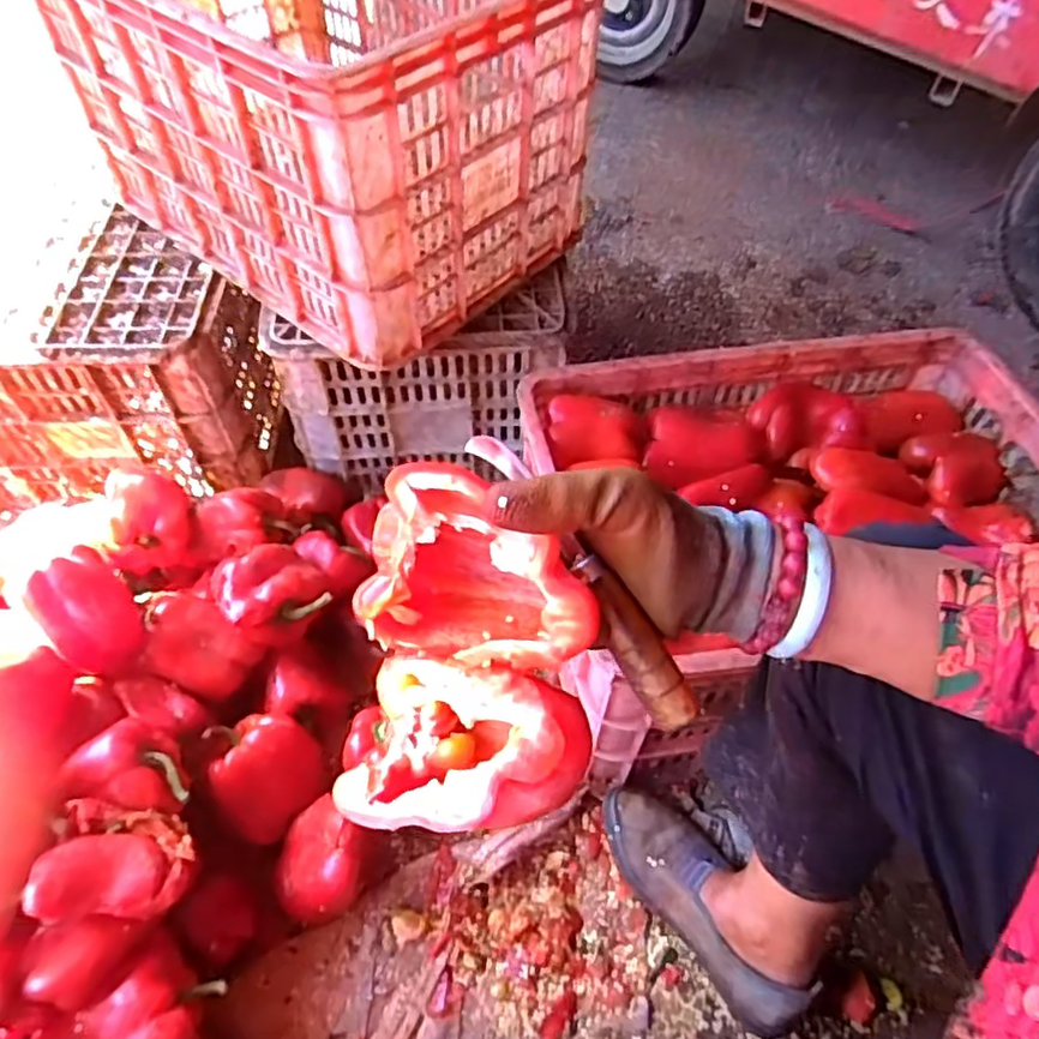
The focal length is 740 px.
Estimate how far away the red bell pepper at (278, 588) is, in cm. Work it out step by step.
Endpoints: (220, 562), (303, 634)
Real span ≈ 11.6 cm
Apparent span = sqrt((303 - 220)^2 + (634 - 562)^2) = 110 px
Distance = focal length * real span / apparent span = 740 * 11.6 / 110 = 78.0 cm
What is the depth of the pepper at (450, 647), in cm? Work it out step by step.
Endpoints: (454, 464), (454, 832)
Real span ≈ 17.8 cm
Apparent span = 832 - 464 = 368 px
Distance = focal length * real span / apparent span = 740 * 17.8 / 368 = 35.8 cm
